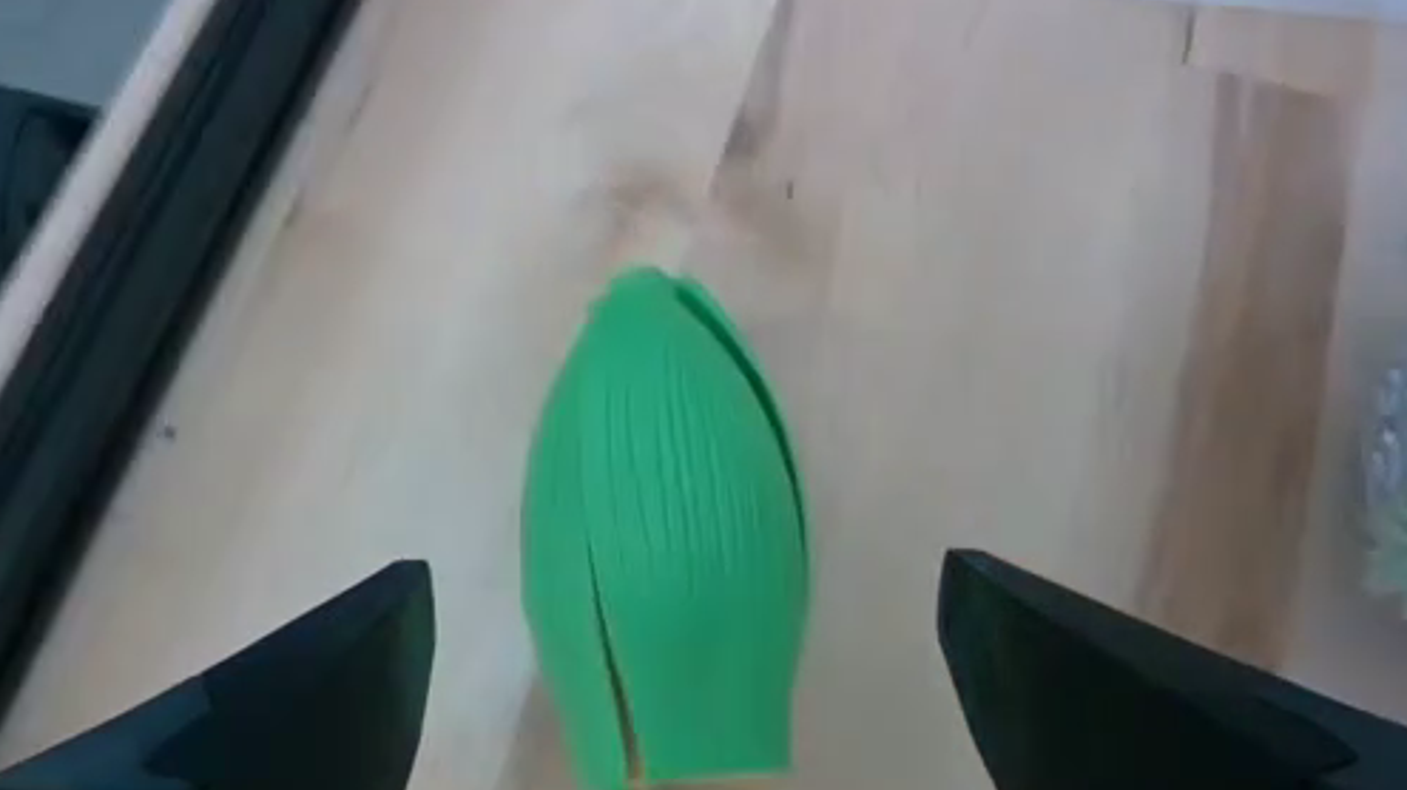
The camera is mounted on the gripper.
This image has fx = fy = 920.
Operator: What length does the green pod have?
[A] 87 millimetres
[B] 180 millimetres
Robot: A
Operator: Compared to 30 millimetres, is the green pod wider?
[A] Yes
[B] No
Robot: A
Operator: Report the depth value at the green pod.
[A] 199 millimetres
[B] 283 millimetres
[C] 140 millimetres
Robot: C
